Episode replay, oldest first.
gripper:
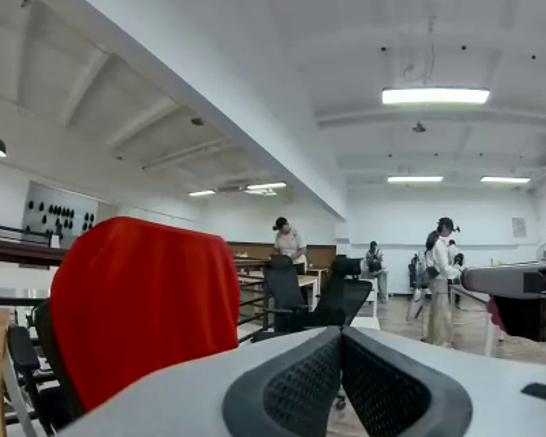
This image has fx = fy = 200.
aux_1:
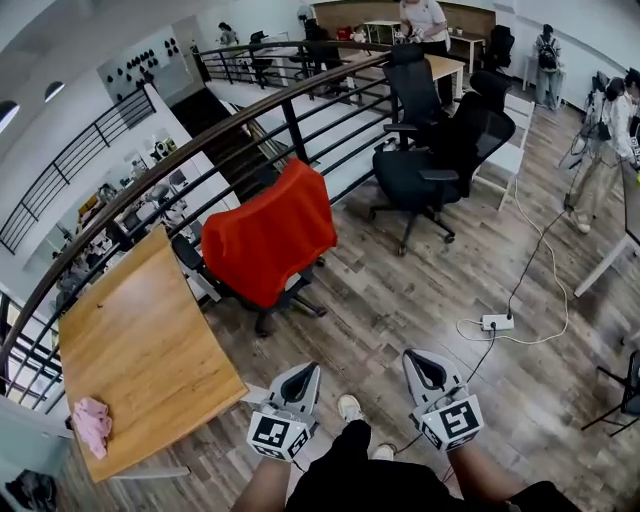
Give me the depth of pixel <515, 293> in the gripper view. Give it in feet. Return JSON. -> {"answer_ft": 0.3}
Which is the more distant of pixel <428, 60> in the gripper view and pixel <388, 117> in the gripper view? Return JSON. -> {"answer": "pixel <388, 117> in the gripper view"}
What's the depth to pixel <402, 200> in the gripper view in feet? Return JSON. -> {"answer_ft": 16.4}
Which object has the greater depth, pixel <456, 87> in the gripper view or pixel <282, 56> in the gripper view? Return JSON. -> {"answer": "pixel <282, 56> in the gripper view"}
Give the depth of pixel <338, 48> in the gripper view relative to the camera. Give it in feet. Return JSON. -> {"answer_ft": 7.4}
